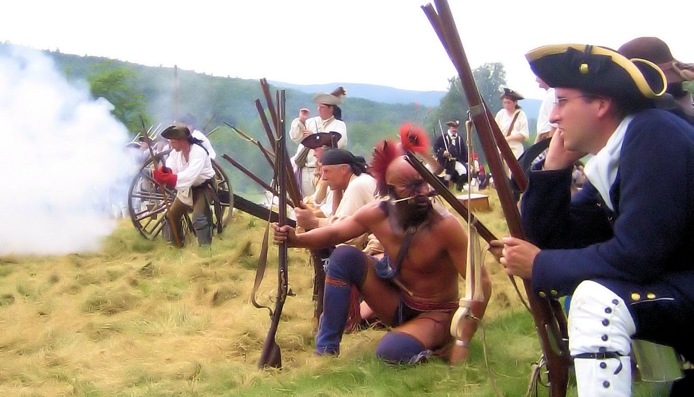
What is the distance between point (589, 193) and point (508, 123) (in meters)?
6.70

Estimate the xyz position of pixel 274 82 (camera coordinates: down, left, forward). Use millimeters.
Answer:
(-3941, 2445, 24781)

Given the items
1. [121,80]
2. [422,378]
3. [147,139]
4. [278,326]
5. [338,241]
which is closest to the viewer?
[422,378]

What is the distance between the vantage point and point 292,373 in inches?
134

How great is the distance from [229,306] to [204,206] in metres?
2.94

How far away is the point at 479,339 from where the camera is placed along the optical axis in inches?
146

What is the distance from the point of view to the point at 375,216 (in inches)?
141

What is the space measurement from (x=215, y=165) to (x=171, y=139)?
3.11ft

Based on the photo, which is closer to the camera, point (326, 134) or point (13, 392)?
point (13, 392)

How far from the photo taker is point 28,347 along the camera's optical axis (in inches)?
168

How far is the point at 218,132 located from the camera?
17547 mm

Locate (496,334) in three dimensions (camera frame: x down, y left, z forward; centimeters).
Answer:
(70, -78, 379)

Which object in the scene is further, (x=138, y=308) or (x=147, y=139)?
(x=147, y=139)

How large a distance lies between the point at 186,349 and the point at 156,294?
149cm

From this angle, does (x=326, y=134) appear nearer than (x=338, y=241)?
No

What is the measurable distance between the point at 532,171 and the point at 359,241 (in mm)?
2353

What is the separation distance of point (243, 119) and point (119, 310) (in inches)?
611

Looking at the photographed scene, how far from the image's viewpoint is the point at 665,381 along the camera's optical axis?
214 cm

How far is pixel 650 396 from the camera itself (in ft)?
8.23

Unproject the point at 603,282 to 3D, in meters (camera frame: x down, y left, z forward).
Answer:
(0.21, -0.66, 1.88)

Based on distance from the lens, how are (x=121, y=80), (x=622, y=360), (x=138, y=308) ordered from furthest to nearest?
(x=121, y=80) → (x=138, y=308) → (x=622, y=360)

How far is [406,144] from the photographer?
11.7ft

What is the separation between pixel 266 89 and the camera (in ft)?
11.4
